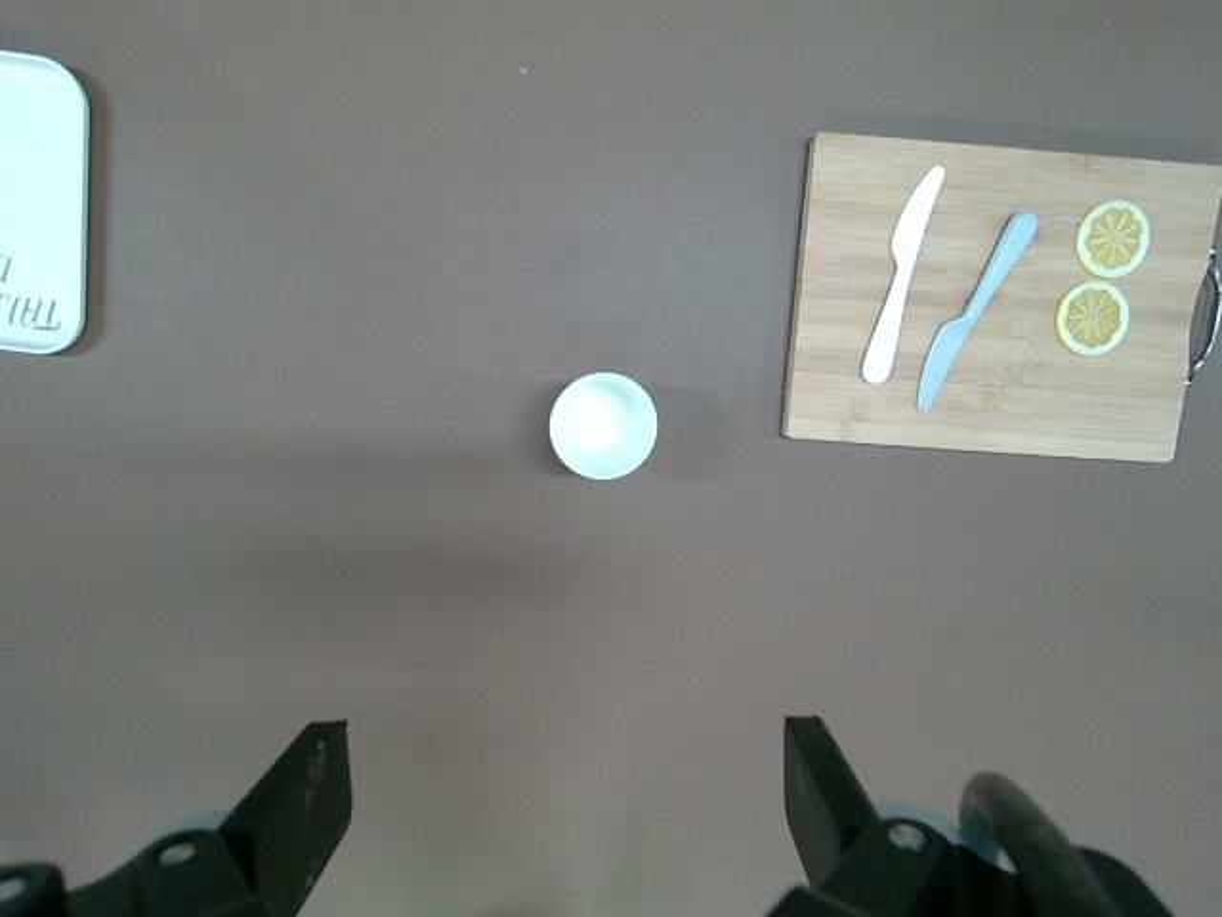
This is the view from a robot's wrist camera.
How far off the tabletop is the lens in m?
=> 0.607 meters
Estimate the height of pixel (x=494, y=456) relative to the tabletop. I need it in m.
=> 0.000 meters
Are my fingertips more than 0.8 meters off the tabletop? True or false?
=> false
